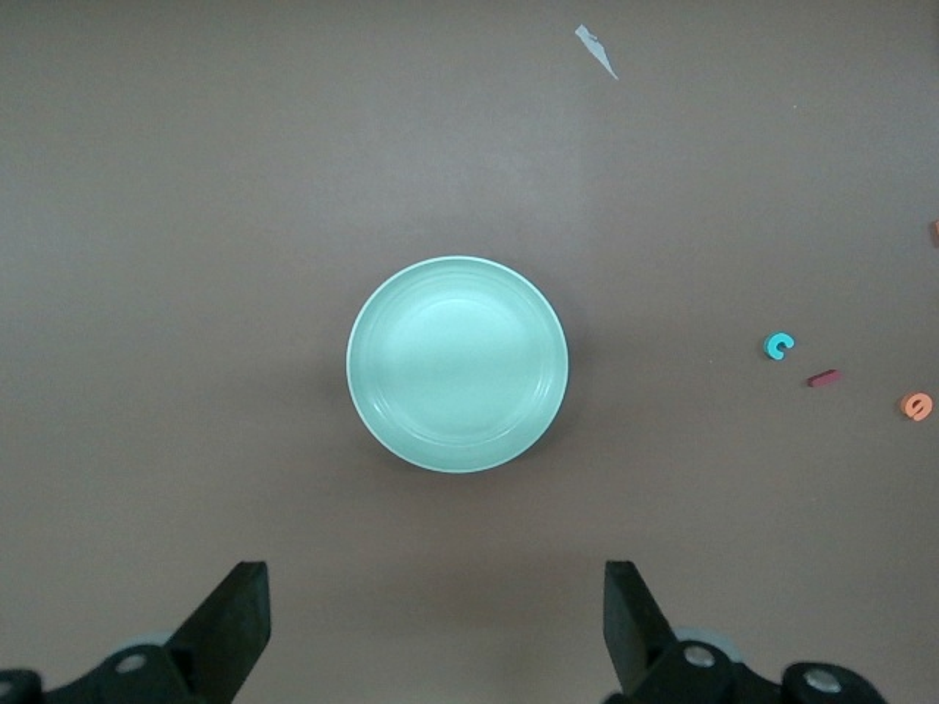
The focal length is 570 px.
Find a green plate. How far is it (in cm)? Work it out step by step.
Pixel: (458, 351)
Edges: (346, 364), (567, 364)
Size in the image = 567 - 346 = 221 px
True size ≈ 19.9 cm
Depth = focal length * true size / size in the image = 570 * 19.9 / 221 = 51.3 cm
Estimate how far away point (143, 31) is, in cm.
48.1
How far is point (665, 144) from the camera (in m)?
0.50
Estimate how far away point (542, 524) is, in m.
0.57
